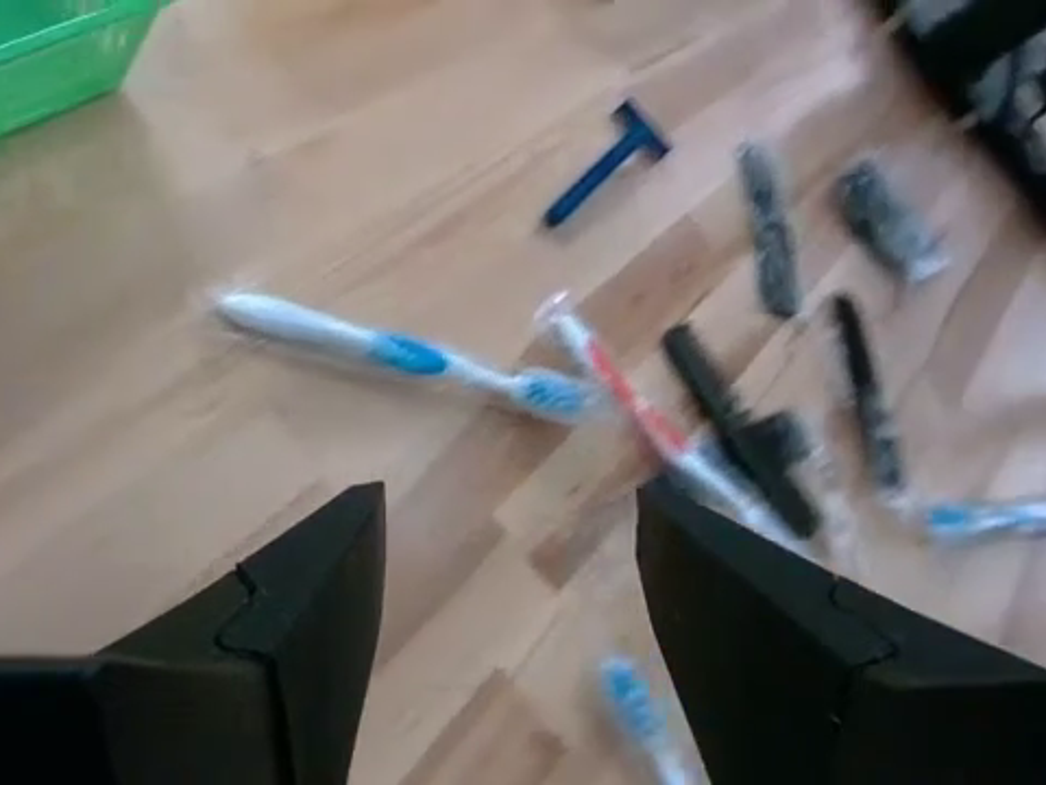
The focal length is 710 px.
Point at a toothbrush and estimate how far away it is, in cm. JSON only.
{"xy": [554, 395], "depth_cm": 31.0}
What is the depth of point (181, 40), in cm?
30.4
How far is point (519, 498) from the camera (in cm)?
30.5
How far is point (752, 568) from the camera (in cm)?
7.5
